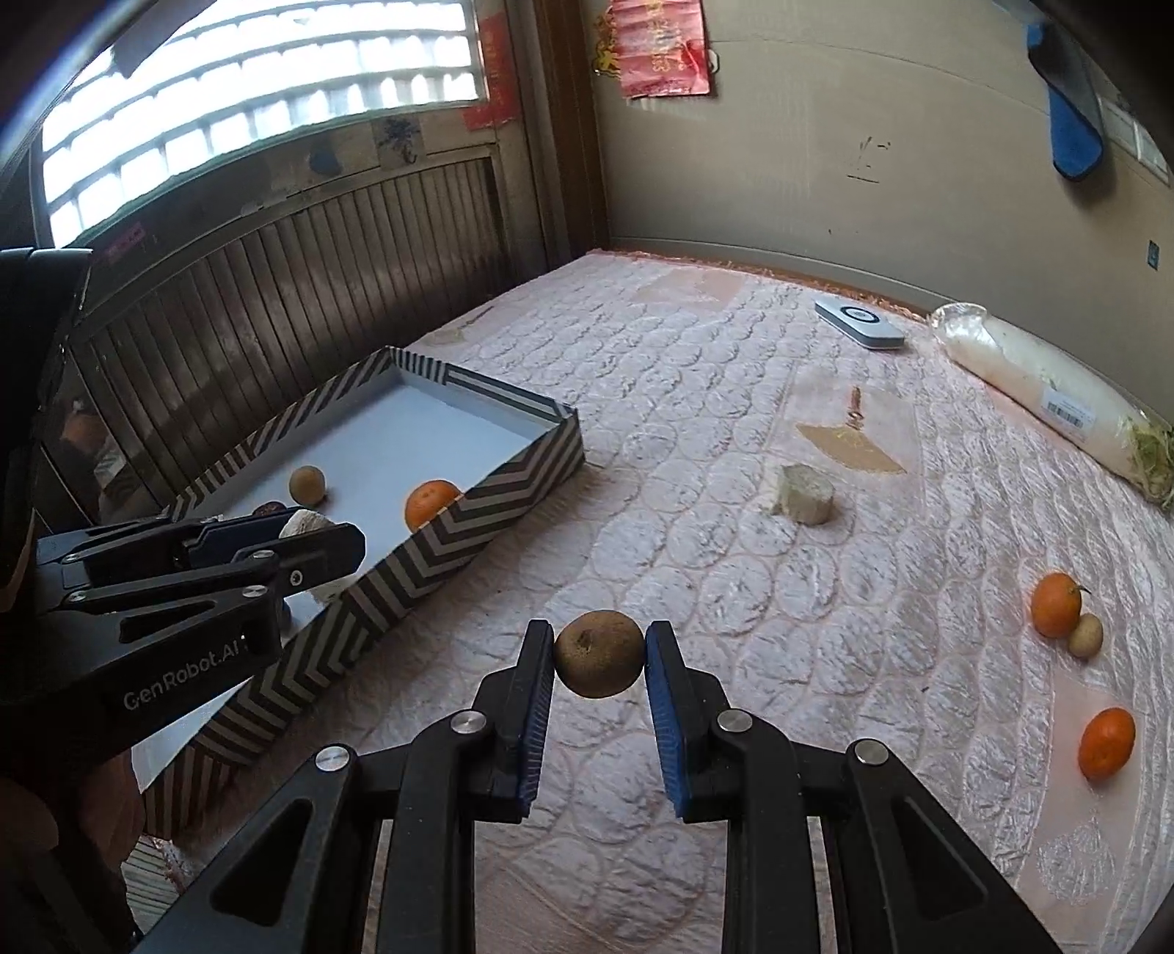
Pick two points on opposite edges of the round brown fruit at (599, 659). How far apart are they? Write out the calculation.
True size ≈ 2.3 cm
Opposite edges: (599, 610), (599, 698)
Size in the image = 698 − 610 = 88 px
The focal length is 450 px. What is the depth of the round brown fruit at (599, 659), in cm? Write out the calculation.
Depth = focal length × true size / size in the image = 450 × 2.3 / 88 = 11.8 cm
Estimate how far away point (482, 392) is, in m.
0.28
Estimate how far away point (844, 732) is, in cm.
13.8
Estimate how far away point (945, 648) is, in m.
0.15
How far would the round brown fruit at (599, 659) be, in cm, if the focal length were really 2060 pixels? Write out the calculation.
Depth = focal length × true size / size in the image = 2060 × 2.3 / 88 = 53.8 cm
